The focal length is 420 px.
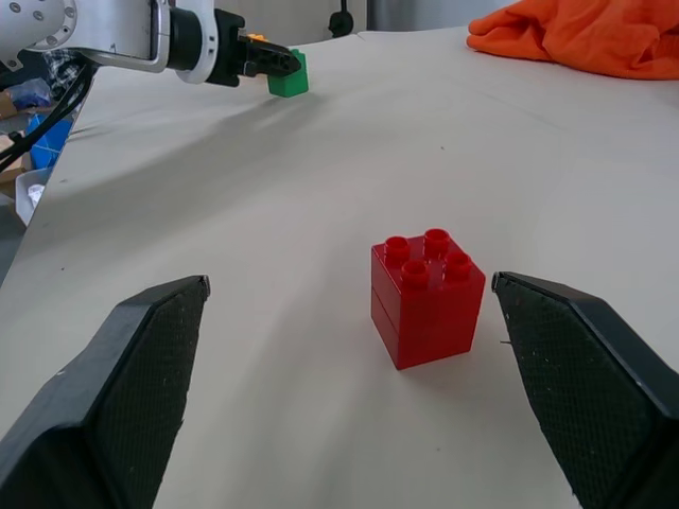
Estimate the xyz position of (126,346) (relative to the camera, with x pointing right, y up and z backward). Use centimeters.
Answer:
(-3.2, -1.5, -6.5)

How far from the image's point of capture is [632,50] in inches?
17.14

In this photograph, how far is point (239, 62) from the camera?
1.234ft

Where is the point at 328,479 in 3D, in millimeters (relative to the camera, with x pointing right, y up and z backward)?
(-2, -68, -125)

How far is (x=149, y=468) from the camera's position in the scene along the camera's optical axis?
0.221 feet

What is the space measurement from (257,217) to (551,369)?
196 millimetres

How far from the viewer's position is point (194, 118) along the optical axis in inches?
15.60

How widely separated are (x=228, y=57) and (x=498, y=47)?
0.371 m

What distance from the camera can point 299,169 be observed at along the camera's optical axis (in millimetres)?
299

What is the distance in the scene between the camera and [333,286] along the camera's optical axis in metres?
0.196

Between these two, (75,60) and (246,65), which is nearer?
(75,60)

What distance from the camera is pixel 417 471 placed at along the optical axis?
125 mm

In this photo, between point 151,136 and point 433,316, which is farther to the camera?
point 151,136

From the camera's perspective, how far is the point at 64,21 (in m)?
0.281

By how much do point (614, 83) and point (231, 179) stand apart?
41.2cm

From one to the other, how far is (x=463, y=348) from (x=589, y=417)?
0.092 metres

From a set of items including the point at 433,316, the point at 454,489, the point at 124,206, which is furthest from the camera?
the point at 124,206

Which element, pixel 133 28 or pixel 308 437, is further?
pixel 133 28

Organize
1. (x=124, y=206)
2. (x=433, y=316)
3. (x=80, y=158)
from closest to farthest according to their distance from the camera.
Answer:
(x=433, y=316), (x=124, y=206), (x=80, y=158)

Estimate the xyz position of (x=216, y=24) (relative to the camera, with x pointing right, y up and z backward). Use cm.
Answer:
(-9.8, 19.2, -35.0)

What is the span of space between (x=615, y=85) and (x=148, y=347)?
51.6 centimetres

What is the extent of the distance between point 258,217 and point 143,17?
0.200 m

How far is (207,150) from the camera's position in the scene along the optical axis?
334 millimetres
